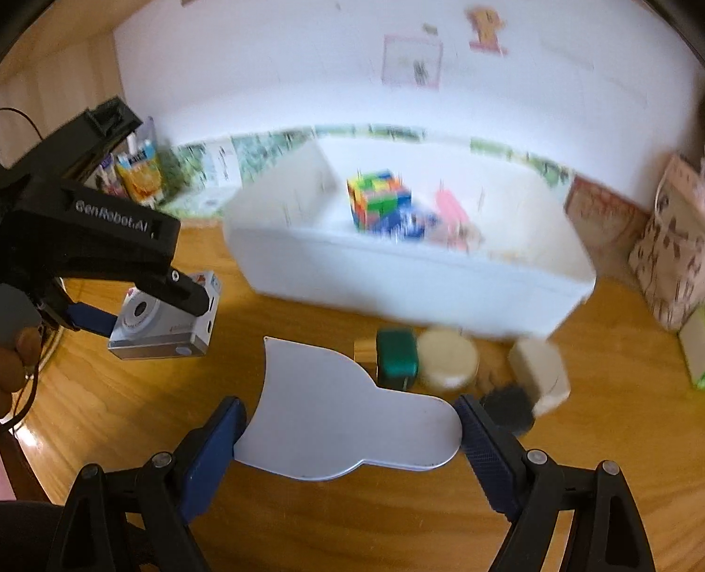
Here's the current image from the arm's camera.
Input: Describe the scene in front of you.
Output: A wooden table stands against a white wall, with an open white bin on it holding a few colourful items. Several small objects sit on the table in front of the bin, and a patterned fabric item is off to the right. Two black gripper jaws reach in from the bottom, and part of another black gripper device is visible on the left.
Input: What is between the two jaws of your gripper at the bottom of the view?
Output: A smooth, pale grey object with a wide, flared end.
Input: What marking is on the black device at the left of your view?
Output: The text "GenRobot.AI" in light lettering.
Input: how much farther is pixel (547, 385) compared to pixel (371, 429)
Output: About 7.3 cm.
